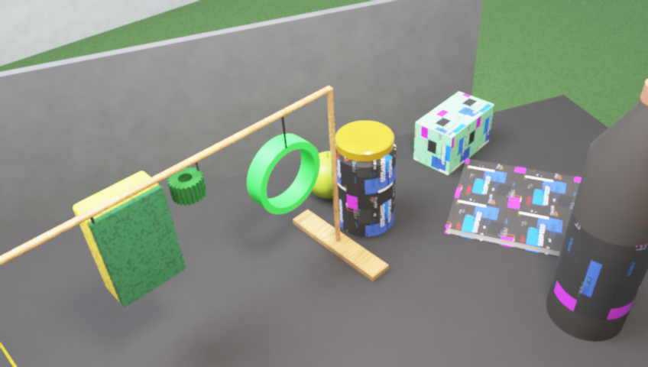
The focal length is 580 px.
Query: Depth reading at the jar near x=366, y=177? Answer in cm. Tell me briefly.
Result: The depth is 75.2 cm.
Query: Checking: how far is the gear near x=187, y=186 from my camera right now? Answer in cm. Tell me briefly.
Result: Roughly 55.6 cm.
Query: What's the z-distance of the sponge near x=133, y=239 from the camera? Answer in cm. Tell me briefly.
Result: About 55.6 cm.
